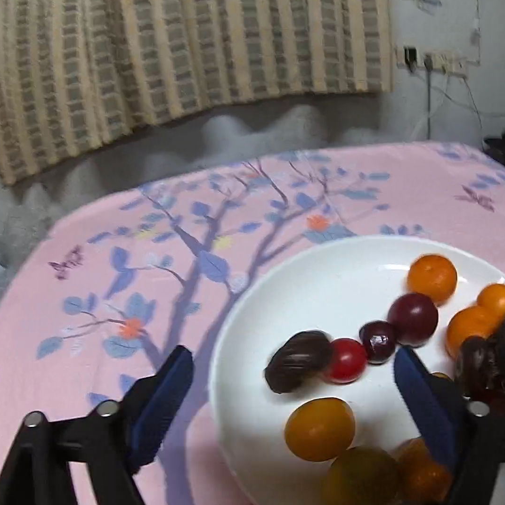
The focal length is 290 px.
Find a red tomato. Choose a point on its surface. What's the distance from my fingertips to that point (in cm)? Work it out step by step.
Where the fingertips would meet: pixel (292, 349), depth ≈ 13.1 cm
Red tomato: pixel (350, 358), depth ≈ 17.3 cm
Forward = object depth - fingertip depth = 17.3 - 13.1 = 4.2 cm
Right of the fingertips ≈ 3.6 cm
Down from the fingertips ≈ 1.8 cm
Total distance = √(forward² + right² + down²) = √(4.2² + 3.6² + 1.8²) = 5.8 cm
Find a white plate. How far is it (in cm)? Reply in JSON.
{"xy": [334, 288], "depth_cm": 24.4}
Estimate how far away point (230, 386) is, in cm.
16.6
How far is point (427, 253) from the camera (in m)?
0.248
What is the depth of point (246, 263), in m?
0.291
